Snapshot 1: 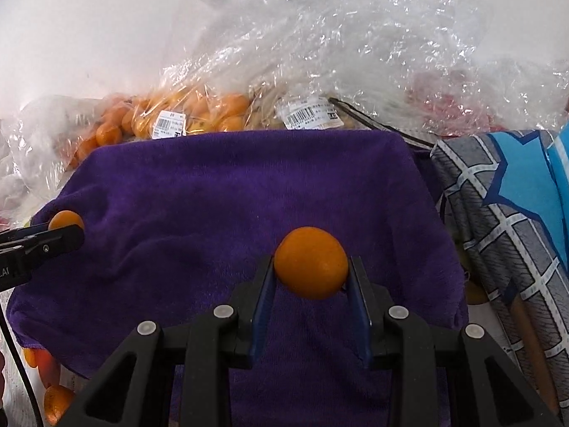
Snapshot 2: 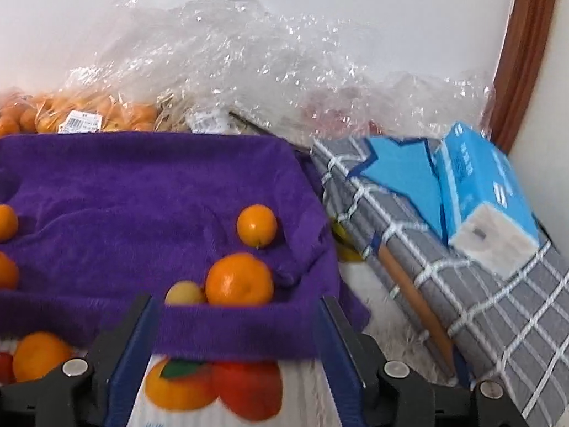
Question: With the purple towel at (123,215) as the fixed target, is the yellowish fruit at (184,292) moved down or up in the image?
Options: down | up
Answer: up

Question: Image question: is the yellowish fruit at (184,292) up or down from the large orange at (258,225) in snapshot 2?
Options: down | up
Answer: down

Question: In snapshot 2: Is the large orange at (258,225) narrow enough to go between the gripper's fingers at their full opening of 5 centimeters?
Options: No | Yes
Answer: Yes

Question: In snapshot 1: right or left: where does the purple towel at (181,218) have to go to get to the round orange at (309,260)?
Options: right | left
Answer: right

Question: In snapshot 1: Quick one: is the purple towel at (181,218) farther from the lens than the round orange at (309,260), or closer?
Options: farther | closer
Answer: farther

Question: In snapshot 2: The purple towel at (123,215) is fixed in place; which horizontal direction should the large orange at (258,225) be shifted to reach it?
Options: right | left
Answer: left

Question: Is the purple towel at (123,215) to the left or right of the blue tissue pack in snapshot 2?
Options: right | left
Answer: left

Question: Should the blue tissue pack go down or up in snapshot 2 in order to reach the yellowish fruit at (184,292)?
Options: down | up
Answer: down

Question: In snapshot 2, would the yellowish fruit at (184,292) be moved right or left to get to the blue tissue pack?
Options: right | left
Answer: right

